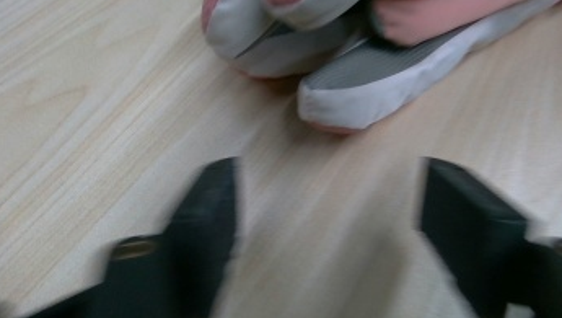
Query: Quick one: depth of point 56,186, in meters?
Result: 0.130 m.
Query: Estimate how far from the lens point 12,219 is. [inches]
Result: 4.9 in.
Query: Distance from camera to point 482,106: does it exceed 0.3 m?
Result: No.
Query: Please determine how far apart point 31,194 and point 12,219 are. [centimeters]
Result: 1.0 cm.
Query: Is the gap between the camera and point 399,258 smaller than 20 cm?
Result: Yes.
